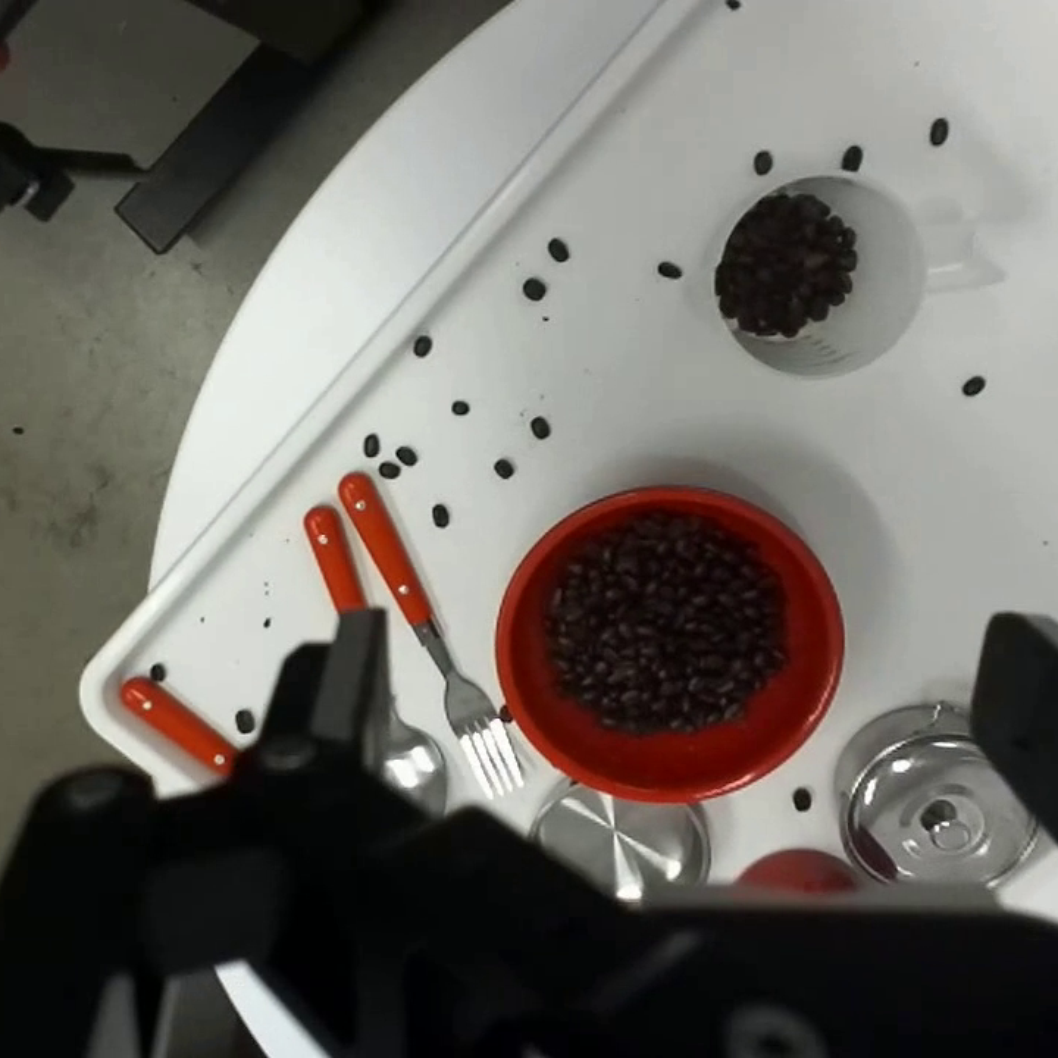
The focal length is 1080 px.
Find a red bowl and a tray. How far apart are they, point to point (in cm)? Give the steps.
Red bowl: pixel (692, 766), depth: about 54.4 cm
Tray: pixel (1020, 497), depth: about 53.5 cm
Difference in the image plane: about 21.0 cm
Depth difference = 54.4 - 53.5 = 0.9 cm
Distance = sqrt(difference in the image plane^2 + depth difference^2) = sqrt(21.0^2 + 0.9^2) = 21.0 cm
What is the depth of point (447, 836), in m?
0.095
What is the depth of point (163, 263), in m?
1.321
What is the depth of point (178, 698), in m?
0.614
